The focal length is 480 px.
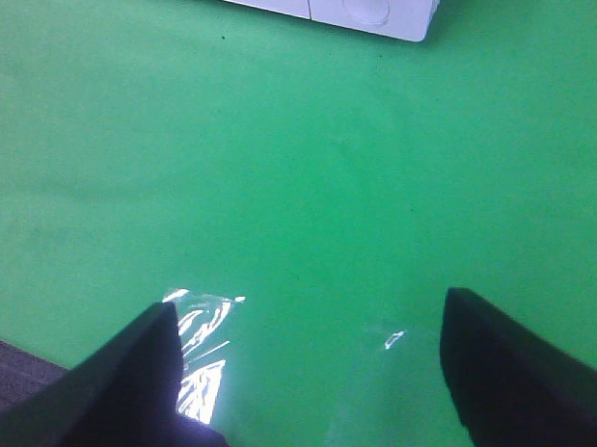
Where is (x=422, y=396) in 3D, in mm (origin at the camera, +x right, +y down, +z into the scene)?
(28, 40, 113)

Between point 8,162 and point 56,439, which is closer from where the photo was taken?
point 56,439

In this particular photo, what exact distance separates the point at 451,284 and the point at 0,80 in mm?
394

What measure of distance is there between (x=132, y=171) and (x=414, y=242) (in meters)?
0.216

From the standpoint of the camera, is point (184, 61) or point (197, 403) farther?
point (184, 61)

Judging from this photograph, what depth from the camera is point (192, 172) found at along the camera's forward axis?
0.364 meters

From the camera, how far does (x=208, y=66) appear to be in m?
0.388

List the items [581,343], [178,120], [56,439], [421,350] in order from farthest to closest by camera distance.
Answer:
[178,120] > [581,343] > [421,350] > [56,439]

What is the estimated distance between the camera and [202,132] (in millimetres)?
372

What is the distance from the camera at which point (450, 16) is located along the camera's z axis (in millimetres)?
382

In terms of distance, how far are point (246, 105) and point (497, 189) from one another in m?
0.197

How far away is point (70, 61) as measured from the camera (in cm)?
40.3

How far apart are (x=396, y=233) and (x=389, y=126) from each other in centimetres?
8.3

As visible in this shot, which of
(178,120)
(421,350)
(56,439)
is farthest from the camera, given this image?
(178,120)

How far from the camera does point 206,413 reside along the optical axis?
319mm

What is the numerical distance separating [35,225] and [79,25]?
179 mm

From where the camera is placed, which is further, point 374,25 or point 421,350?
point 374,25

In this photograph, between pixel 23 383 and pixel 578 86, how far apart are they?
44.7 centimetres

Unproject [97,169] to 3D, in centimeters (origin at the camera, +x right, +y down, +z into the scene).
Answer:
(-15.4, -4.2, 37.2)

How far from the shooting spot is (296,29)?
15.39 inches

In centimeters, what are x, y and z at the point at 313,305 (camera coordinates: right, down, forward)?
(1.1, 5.6, 33.1)

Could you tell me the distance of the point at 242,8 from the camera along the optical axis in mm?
400

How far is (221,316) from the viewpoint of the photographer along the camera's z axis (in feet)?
1.096
